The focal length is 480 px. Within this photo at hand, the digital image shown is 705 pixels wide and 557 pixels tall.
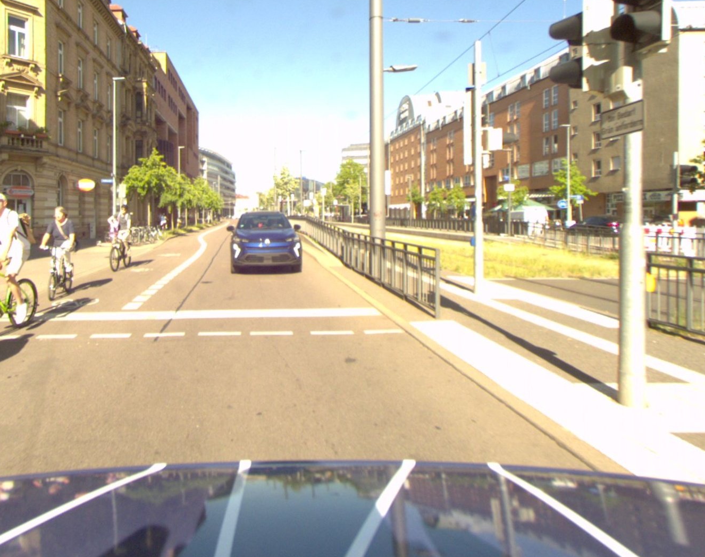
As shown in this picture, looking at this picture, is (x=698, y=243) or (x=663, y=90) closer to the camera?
(x=698, y=243)

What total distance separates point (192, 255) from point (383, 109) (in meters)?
10.8

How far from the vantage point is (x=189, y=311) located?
7.97 metres

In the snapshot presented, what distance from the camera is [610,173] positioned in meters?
50.9

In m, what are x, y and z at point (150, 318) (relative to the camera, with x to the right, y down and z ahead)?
(-3.25, 0.68, 7.33)

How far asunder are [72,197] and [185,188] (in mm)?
16445

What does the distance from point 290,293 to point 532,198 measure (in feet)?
172

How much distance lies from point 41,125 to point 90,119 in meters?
6.77

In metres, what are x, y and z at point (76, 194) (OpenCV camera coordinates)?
(-16.14, -4.71, 25.18)

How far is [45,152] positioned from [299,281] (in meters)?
17.1

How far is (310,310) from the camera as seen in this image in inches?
322

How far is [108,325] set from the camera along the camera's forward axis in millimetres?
6891

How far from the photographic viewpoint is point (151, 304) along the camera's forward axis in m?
8.42

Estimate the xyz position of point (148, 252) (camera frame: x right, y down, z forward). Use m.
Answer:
(-9.11, -1.04, 20.05)

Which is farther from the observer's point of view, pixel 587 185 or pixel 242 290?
pixel 587 185

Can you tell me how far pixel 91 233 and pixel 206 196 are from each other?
110 ft

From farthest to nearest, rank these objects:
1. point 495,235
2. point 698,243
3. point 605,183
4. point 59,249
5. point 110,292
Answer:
point 605,183 > point 495,235 > point 698,243 > point 110,292 > point 59,249

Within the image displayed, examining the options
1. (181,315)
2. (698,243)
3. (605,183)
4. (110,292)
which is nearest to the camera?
(181,315)

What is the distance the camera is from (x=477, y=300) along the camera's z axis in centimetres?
939

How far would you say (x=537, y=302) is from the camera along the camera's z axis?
382 inches

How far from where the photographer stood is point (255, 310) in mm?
8008

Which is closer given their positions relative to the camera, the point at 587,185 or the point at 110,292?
the point at 110,292

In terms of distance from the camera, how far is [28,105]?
20077mm
